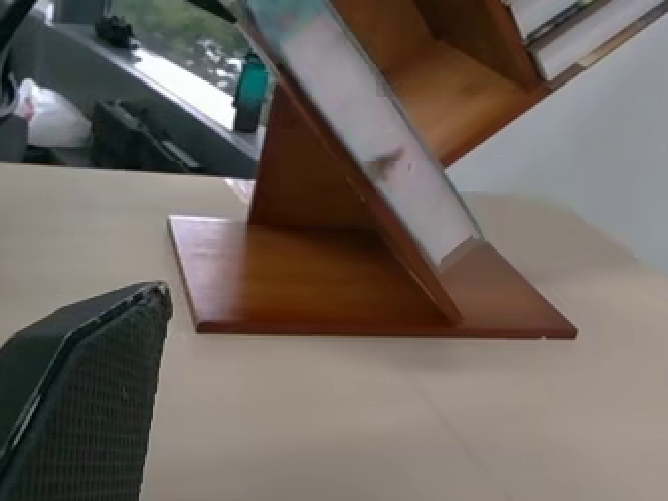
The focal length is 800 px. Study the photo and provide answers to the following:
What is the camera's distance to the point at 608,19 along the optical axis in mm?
489

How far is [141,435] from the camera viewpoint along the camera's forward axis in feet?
0.321

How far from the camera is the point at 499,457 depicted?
413 millimetres

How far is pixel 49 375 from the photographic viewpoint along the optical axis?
0.076 metres

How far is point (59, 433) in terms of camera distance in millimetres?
74

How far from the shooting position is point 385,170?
42.6 centimetres

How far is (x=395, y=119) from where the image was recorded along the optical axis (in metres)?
0.412

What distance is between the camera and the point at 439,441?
414 millimetres
